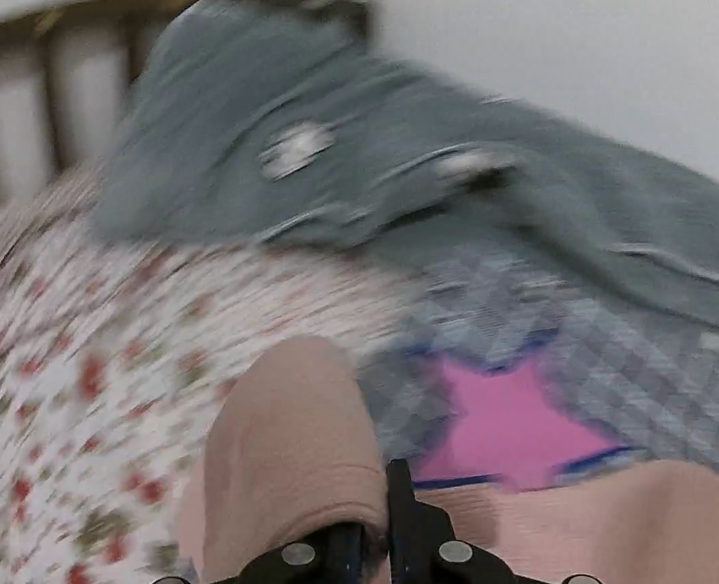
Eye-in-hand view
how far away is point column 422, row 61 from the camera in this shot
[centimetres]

Approx. 81.8 centimetres

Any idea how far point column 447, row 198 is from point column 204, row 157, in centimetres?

Approx. 26.9 centimetres

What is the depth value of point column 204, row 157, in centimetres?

Approx. 43.4 centimetres

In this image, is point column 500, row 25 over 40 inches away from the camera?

No

